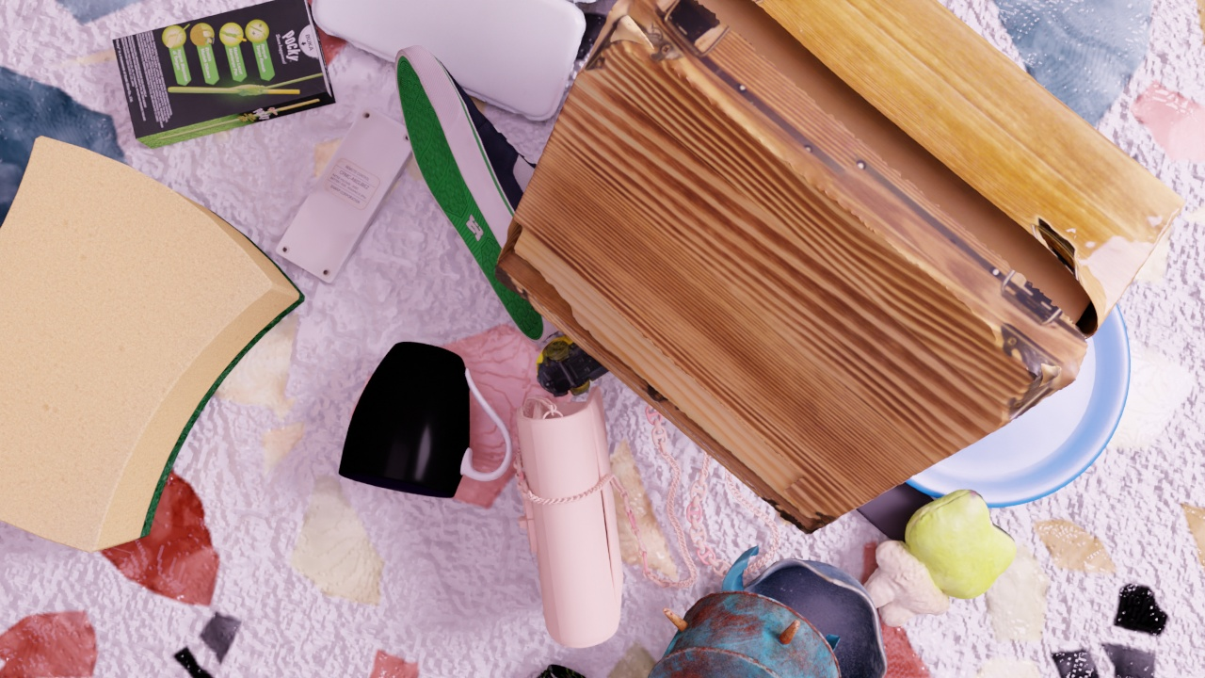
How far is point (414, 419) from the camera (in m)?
0.581
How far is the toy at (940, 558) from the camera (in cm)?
63.9
